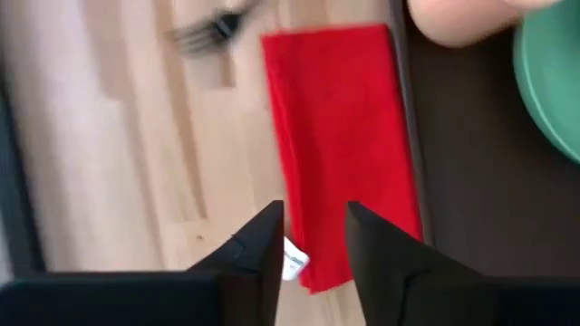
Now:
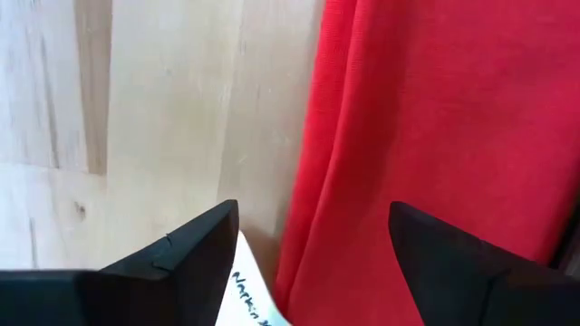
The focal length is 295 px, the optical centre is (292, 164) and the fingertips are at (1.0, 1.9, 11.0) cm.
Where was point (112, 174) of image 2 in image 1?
[210, 216]
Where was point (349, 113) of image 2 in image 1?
[297, 157]
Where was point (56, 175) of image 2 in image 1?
[186, 224]
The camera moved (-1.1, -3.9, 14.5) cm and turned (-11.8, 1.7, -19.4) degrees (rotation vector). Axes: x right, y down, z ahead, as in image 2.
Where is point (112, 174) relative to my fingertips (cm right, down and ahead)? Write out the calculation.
Match in image 1: (210, 216)
Lens distortion: small
Without the rotation = (210, 216) rotated by (11.8, -1.7, 19.4) degrees = (199, 124)
Disparity in x = 199 − 112 = 87 px
Pixels from centre = 199 − 292 = -93 px
Depth = (focal length × move right − pixels from centre × move ahead) / disparity = (295 × (-1.1) − (-93) × 14.5) / 87 = (-324.5 − (-1348.5)) / 87 = 1024 / 87 = 11.8 cm
Right of the camera = (x − centre x) × depth / focal length = (112 − 292) × 11.8 / 295 = -7.2 cm
Down from the camera = (y − centre y) × depth / focal length = (174 − 164) × 11.8 / 295 = 0.4 cm
From the fingertips = (right, down, depth) − fingertips = (-7.2, 0.4, 11.8) − (1.0, 1.9, 11.0) = (-8.2, -1.5, 0.8) cm
Between the fingers? no
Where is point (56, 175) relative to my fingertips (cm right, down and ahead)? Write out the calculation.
Match in image 1: (186, 224)
Lens distortion: small
Without the rotation = (186, 224) rotated by (11.8, -1.7, 19.4) degrees = (173, 124)
Disparity in x = 173 − 56 = 117 px
Pixels from centre = 173 − 292 = -119 px
Depth = (focal length × move right − pixels from centre × move ahead) / disparity = (295 × (-1.1) − (-119) × 14.5) / 117 = (-324.5 − (-1725.5)) / 117 = 1401 / 117 = 12.0 cm
Right of the camera = (x − centre x) × depth / focal length = (56 − 292) × 12.0 / 295 = -9.6 cm
Down from the camera = (y − centre y) × depth / focal length = (175 − 164) × 12.0 / 295 = 0.4 cm
From the fingertips = (right, down, depth) − fingertips = (-9.6, 0.4, 12.0) − (1.0, 1.9, 11.0) = (-10.6, -1.5, 1.0) cm
Between the fingers? no
